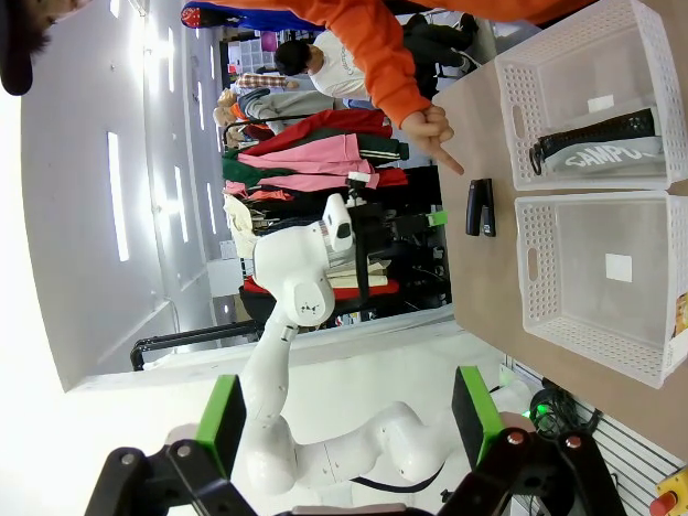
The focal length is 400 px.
Compared with the spot at x=675, y=337, is the spot at x=522, y=38 closer to the camera?
Answer:
No
Of the two, the spot at x=527, y=45 and the spot at x=10, y=167, which one is farther back?
Answer:
The spot at x=10, y=167
Given the spot at x=149, y=298 and the spot at x=375, y=130, return the one closer to the camera.
Answer:
The spot at x=375, y=130
How far is the spot at x=299, y=160 from me, looking through this camera?
Answer:
1.79 metres
